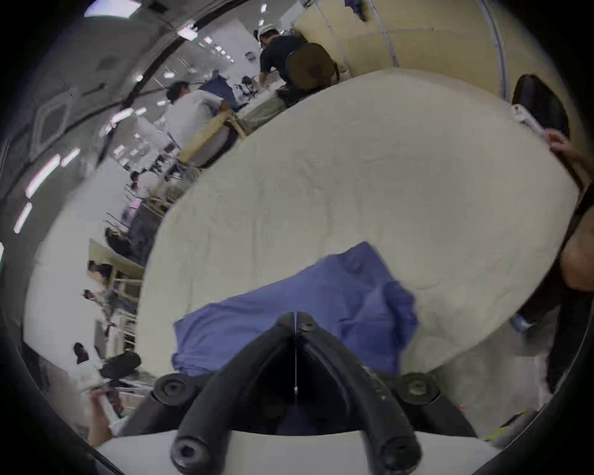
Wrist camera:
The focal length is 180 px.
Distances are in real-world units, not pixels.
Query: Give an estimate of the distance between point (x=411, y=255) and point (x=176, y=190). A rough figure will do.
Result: 158 inches
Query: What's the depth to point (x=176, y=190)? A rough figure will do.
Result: 119 inches
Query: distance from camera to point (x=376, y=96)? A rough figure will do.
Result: 19 inches
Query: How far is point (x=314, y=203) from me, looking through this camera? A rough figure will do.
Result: 14 inches
